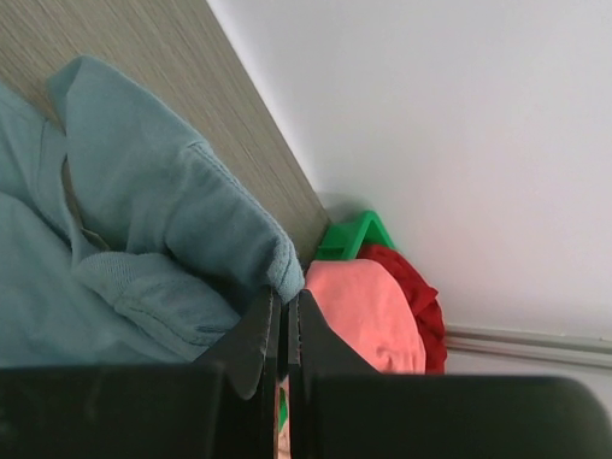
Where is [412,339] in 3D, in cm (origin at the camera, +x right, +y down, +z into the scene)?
(11.4, 11.8, 50.8)

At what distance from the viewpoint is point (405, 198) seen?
54.5 cm

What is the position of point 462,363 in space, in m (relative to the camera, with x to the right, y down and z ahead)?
(0.222, 0.190, 0.671)

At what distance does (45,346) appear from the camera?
0.881 feet

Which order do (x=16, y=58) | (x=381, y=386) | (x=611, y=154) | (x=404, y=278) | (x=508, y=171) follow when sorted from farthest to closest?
(x=404, y=278), (x=508, y=171), (x=611, y=154), (x=16, y=58), (x=381, y=386)

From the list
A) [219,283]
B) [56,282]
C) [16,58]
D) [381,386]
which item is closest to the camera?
[381,386]

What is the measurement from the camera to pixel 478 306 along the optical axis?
63.4 cm

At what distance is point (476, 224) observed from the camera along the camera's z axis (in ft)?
1.75

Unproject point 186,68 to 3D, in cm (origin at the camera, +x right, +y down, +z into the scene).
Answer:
(-10.8, -14.5, 42.2)

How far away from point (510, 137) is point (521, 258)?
16.6 centimetres

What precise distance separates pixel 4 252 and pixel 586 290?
1.863 feet

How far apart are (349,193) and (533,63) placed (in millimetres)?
247

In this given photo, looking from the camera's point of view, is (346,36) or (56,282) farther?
(346,36)

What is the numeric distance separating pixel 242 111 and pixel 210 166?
1.045ft

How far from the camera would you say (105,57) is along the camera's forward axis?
14.10 inches

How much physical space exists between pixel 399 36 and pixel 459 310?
1.286ft

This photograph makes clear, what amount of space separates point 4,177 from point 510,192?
0.44m

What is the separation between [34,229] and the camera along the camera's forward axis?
294 mm

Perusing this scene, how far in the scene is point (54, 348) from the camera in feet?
0.88

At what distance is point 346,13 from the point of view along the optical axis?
1.367ft

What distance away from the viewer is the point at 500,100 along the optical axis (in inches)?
16.49

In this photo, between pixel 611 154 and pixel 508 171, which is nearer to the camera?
pixel 611 154

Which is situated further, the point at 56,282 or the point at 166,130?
the point at 56,282
